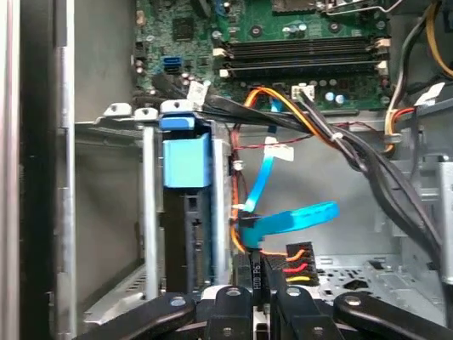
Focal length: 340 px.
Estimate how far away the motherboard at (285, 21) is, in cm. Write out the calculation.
Real size ~ 24.6 cm
Endpoints: (137, 21), (387, 21)
Apparent size = 387 - 137 = 250 px
Depth = focal length * real size / apparent size = 340 * 24.6 / 250 = 33.5 cm
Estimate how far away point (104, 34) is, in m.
0.280
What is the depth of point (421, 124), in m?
0.256
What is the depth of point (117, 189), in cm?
29.7
